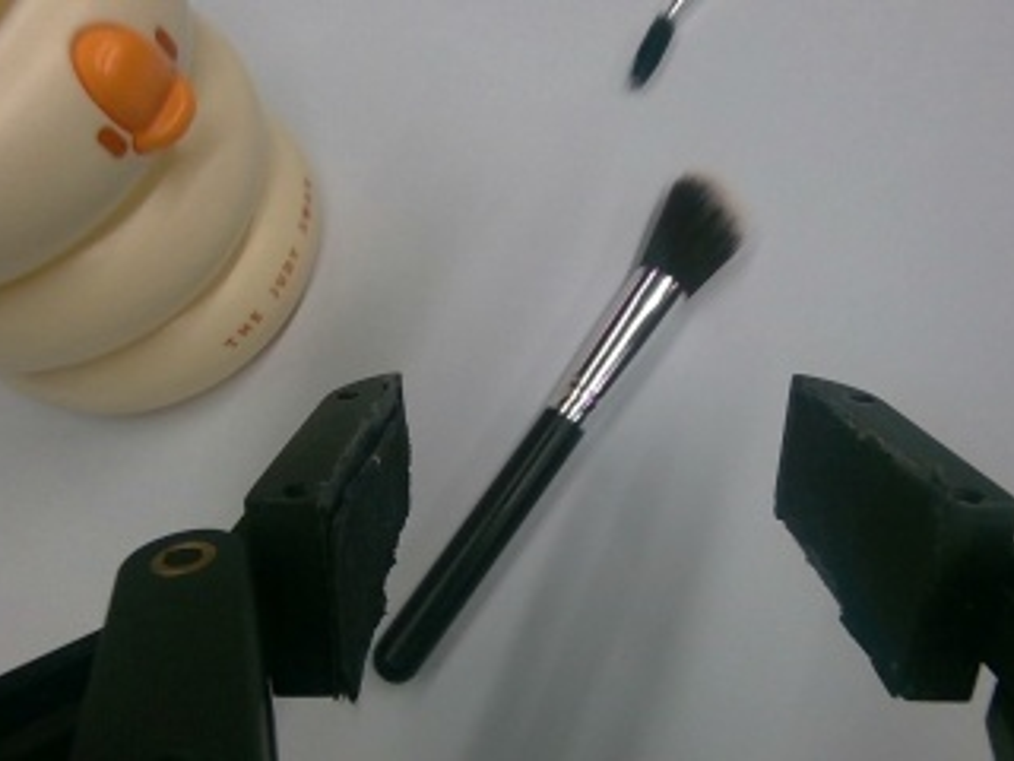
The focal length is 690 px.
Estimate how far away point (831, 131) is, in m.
0.207
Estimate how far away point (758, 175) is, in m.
0.204
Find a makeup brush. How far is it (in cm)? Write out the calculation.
Location: (692, 245)
Edge pixels: (396, 681), (717, 198)
Apparent size = √((717 − 396)² + (681 − 198)²) = 580 px
Real size ≈ 15.5 cm
Distance = focal length × real size ÷ apparent size = 690 × 15.5 ÷ 580 = 18.4 cm
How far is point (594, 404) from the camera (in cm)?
18.5
